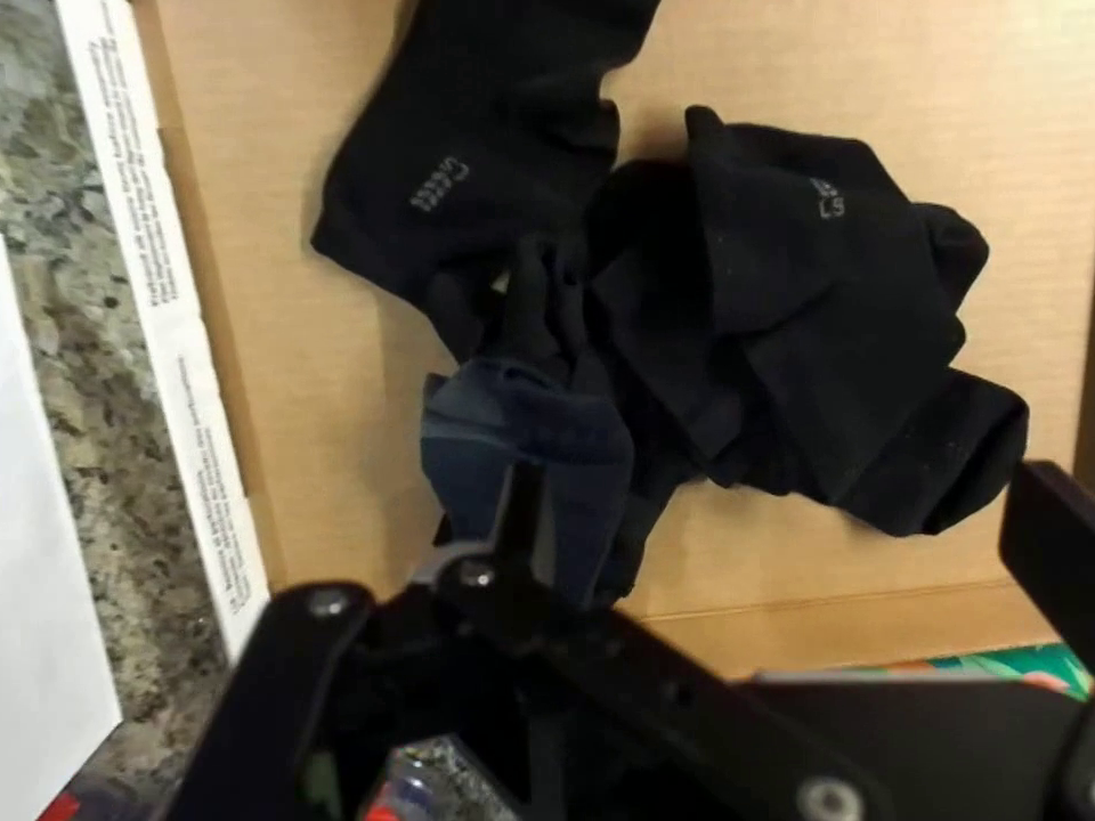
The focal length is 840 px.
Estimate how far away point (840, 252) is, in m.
0.305
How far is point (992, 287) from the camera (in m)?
0.350
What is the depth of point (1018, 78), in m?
0.324
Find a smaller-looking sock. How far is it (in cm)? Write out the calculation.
Position in the image: (939, 471)
Edges: (889, 533), (1009, 389)
Size in pixels = √((1009 − 889)² + (533 − 389)²) = 187 px
Physical size ≈ 7.8 cm
Distance from the camera = focal length × physical size / size in pixels = 840 × 7.8 / 187 = 35.0 cm
